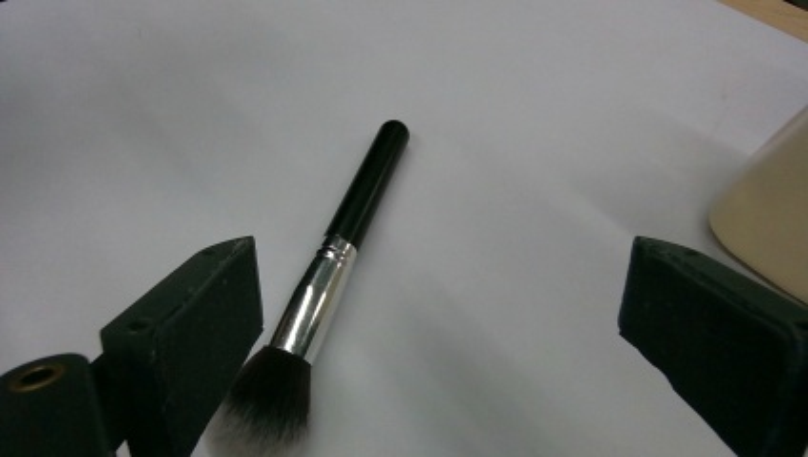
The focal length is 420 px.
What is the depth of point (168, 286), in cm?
7.3
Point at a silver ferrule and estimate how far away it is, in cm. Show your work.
Position in the image: (307, 318)
Edge pixels: (291, 352), (343, 240)
Apparent size = √((343 - 291)² + (352 - 240)²) = 123 px
True size ≈ 4.9 cm
Distance = focal length · true size / apparent size = 420 · 4.9 / 123 = 16.7 cm
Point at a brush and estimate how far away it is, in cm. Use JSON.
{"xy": [262, 416], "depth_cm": 13.4}
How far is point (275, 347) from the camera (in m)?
0.147
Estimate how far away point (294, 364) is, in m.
0.144
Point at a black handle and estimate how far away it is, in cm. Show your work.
Position in the image: (351, 219)
Edge pixels: (356, 175), (384, 189)
Apparent size = √((384 - 356)² + (189 - 175)²) = 31 px
True size ≈ 1.4 cm
Distance = focal length · true size / apparent size = 420 · 1.4 / 31 = 19.0 cm
